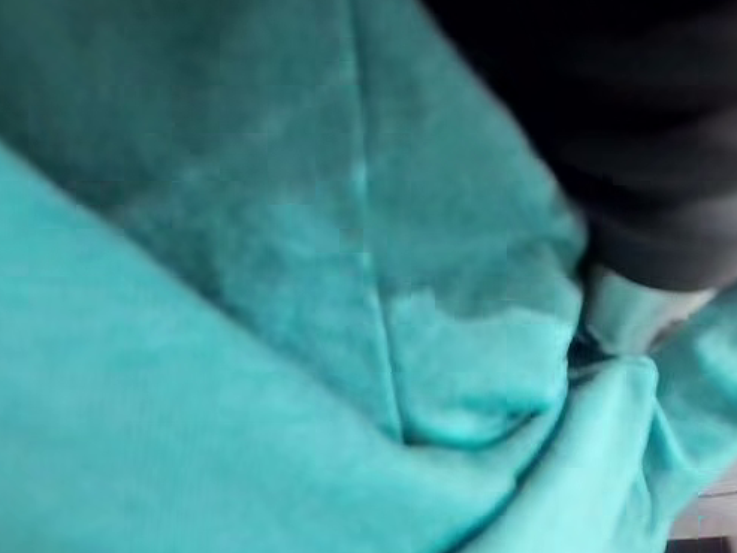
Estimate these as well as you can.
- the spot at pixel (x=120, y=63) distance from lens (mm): 65
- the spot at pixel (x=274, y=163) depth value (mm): 70
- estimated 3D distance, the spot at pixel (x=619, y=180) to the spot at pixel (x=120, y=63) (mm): 77
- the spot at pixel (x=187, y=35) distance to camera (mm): 65
